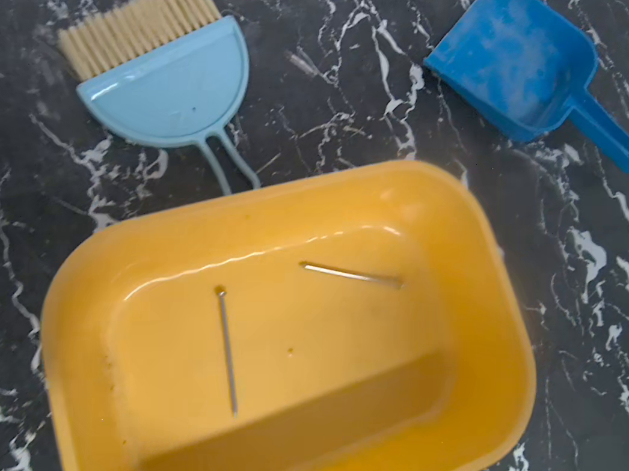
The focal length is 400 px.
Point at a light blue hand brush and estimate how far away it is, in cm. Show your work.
Location: (157, 54)
Endpoints: (110, 128), (248, 71)
Span in pixels = √((248 - 110)² + (128 - 71)²) = 149 px
Real span ≈ 10.1 cm
Depth = focal length × real span / span in pixels = 400 × 10.1 / 149 = 27.1 cm
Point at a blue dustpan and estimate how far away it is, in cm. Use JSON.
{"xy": [514, 54], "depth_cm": 33.5}
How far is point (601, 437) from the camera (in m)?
0.293
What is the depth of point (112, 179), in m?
0.260
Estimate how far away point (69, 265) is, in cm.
18.5
